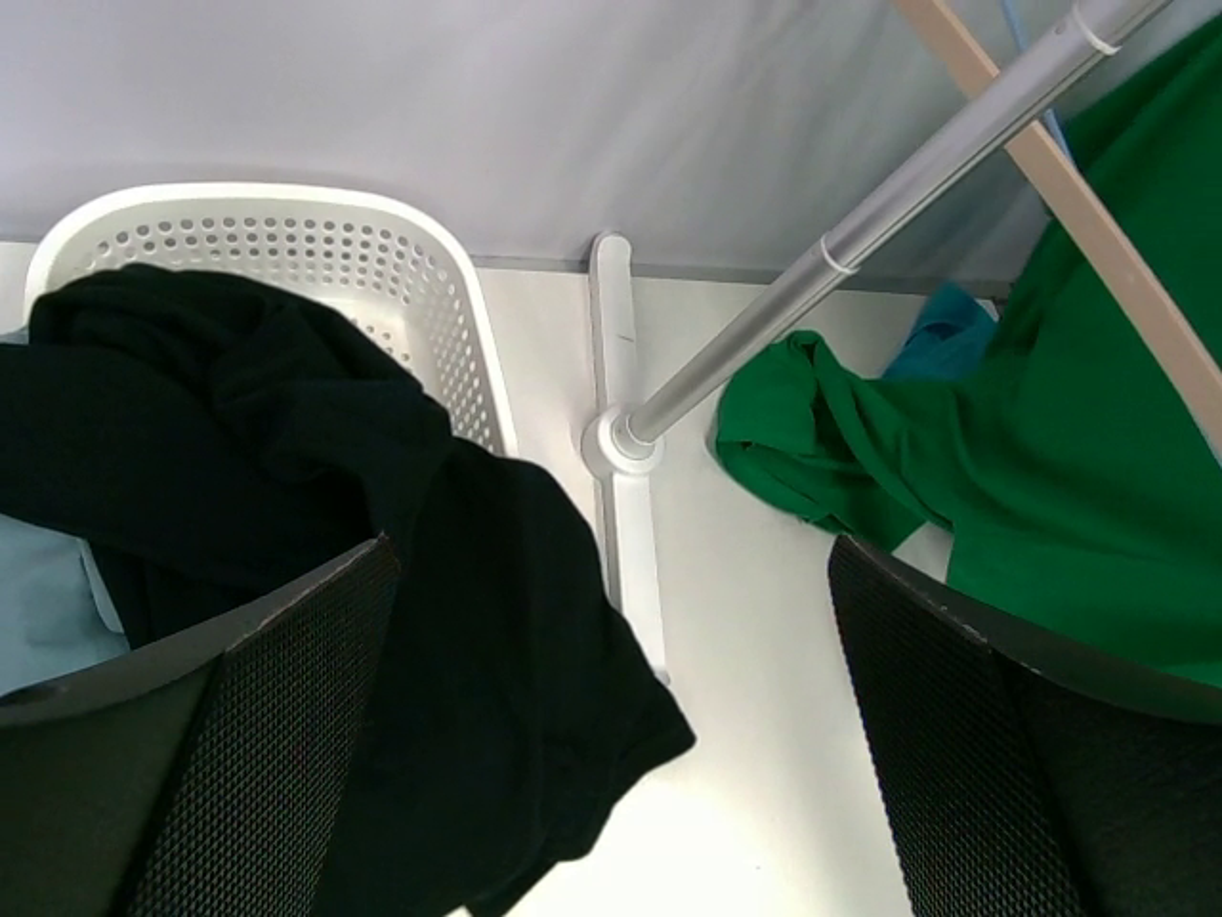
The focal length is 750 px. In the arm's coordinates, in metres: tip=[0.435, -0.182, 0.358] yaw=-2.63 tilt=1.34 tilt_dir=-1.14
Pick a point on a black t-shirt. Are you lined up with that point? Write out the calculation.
Black t-shirt: pixel (230, 440)
Going straight down, the gripper lands at: (451, 707)
Offset right in the picture ≈ -0.112 m
Offset up in the picture ≈ 0.104 m
Picture right, in the arm's axes = (cos(yaw), sin(yaw)) = (cos(-2.63), sin(-2.63)) = (-0.872, -0.490)
Picture up, in the arm's axes = (-sin(yaw), cos(yaw)) = (0.490, -0.872)
Move = offset right × picture right + offset up × picture up = -0.112 × (-0.872, -0.490) + 0.104 × (0.490, -0.872) = (0.149, -0.036) m
New position = tip + move = (0.435, -0.182) + (0.149, -0.036) = (0.584, -0.218) m
Distance to move = √(0.149² + (-0.036)²) = 0.153 m
Lined up (within 0.02 m)? 0.153 ≥ 0.02, so no
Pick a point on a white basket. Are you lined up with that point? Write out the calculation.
White basket: pixel (287, 239)
Going straight down, the gripper lands at: (451, 707)
Offset right in the picture ≈ -0.127 m
Offset up in the picture ≈ 0.295 m
Picture right, in the arm's axes = (cos(yaw), sin(yaw)) = (cos(-2.63), sin(-2.63)) = (-0.872, -0.490)
Picture up, in the arm's axes = (-sin(yaw), cos(yaw)) = (0.490, -0.872)
Move = offset right × picture right + offset up × picture up = -0.127 × (-0.872, -0.490) + 0.295 × (0.490, -0.872) = (0.255, -0.195) m
New position = tip + move = (0.435, -0.182) + (0.255, -0.195) = (0.690, -0.377) m
Distance to move = √(0.255² + (-0.195)²) = 0.321 m
Lined up (within 0.02 m)? 0.321 ≥ 0.02, so no
